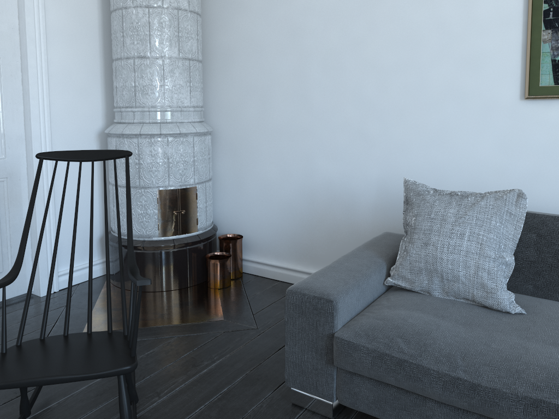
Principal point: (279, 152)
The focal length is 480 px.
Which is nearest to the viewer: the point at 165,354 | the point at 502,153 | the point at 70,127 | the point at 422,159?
the point at 165,354

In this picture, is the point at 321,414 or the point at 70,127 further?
the point at 70,127

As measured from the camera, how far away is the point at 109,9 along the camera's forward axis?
3402mm

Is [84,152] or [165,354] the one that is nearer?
[84,152]

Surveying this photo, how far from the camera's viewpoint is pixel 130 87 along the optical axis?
10.1 feet

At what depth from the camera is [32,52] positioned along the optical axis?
9.60 ft

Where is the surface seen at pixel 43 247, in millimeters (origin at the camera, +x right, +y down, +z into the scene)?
(-1493, 602, 3039)

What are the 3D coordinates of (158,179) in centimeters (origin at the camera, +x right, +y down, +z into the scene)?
(-78, 18, 307)

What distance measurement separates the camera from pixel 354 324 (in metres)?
1.80

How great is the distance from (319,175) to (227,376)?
1363 millimetres

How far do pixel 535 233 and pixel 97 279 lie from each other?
2744mm

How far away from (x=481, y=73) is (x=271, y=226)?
1655 millimetres

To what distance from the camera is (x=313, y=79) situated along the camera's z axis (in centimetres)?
305

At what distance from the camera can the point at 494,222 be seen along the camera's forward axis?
1977 mm

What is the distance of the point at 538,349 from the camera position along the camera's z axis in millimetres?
1576

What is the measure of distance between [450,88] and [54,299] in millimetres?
2678

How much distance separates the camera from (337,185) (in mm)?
3012

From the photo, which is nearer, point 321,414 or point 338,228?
point 321,414

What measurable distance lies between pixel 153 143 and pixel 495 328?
2162mm

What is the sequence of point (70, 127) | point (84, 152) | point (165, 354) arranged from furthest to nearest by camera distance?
1. point (70, 127)
2. point (165, 354)
3. point (84, 152)

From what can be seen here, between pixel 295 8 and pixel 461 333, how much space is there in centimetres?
215

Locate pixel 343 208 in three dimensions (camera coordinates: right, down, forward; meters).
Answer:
(0.40, 0.35, 3.00)

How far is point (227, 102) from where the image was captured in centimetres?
345
